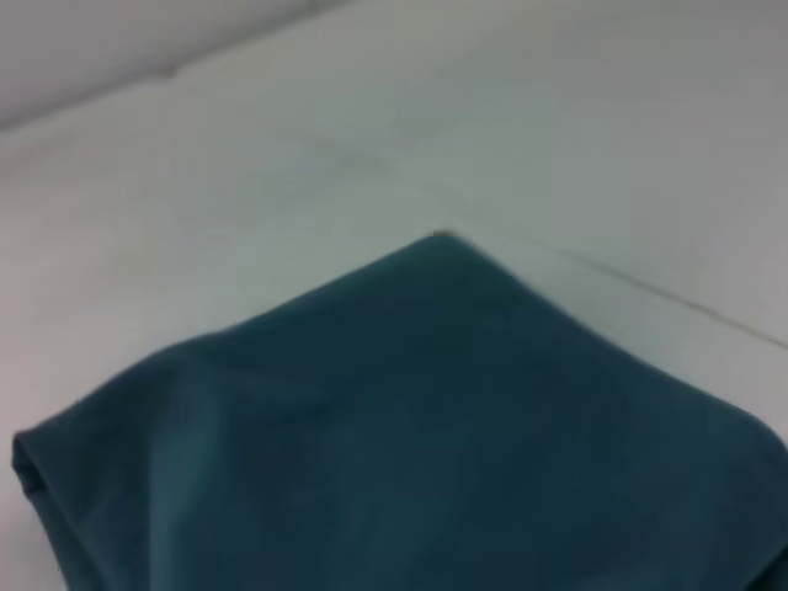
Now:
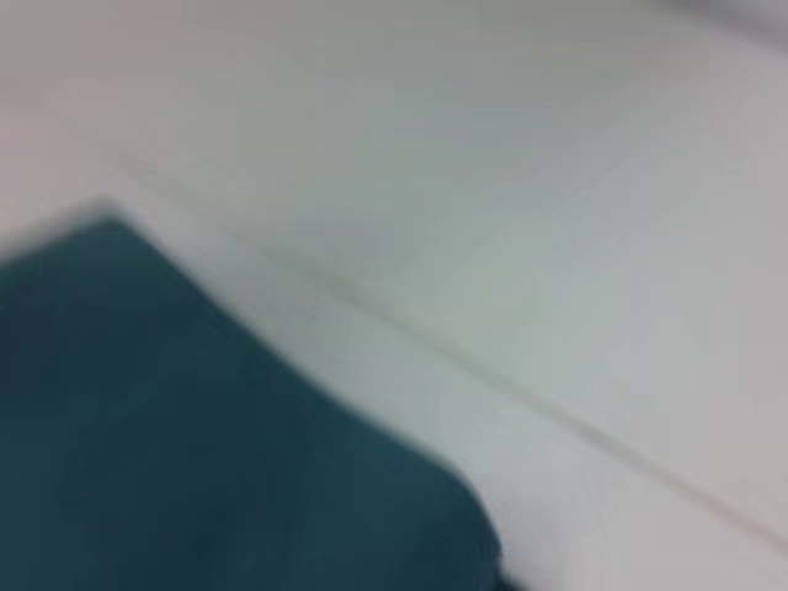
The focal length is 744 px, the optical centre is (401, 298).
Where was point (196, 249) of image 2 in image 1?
[487, 241]
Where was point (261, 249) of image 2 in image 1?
[544, 237]
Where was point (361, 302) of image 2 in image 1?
[641, 276]
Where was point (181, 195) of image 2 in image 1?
[471, 198]
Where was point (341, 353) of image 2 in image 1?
[626, 321]
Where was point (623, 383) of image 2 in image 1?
out of view
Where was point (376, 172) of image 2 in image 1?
[648, 160]
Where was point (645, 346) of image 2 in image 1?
out of view
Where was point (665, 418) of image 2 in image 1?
out of view
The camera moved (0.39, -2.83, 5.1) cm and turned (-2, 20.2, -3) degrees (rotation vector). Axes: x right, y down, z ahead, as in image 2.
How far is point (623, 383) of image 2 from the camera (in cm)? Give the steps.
Same point in image 1: out of view, so can't triangulate
Estimated depth ≈ 39.3 cm
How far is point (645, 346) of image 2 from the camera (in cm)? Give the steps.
Same point in image 1: out of view, so can't triangulate
Estimated depth ≈ 41.9 cm
